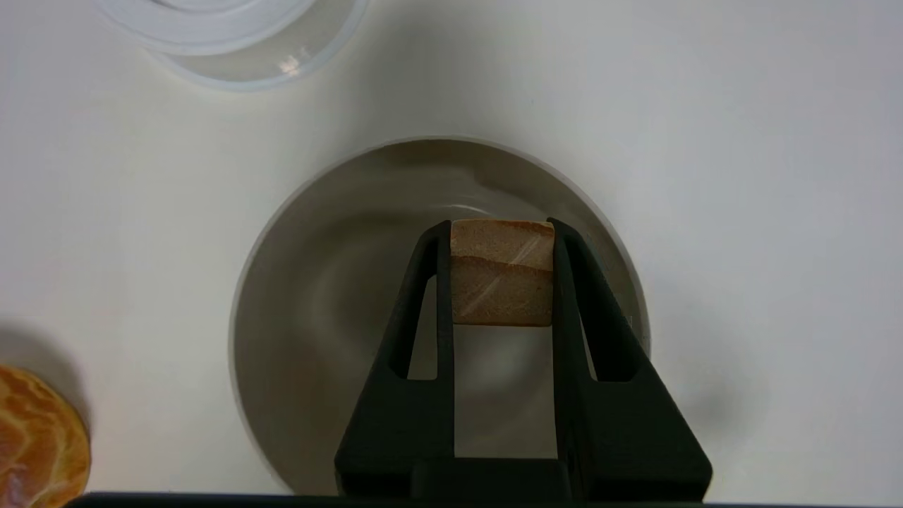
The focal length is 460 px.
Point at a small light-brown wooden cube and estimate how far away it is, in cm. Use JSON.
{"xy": [501, 271], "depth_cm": 12.3}
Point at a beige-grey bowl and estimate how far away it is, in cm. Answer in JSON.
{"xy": [302, 282], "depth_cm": 16.0}
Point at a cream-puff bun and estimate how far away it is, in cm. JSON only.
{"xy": [39, 441], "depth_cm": 15.3}
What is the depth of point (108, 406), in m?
0.180
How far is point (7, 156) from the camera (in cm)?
18.8
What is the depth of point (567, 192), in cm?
15.4
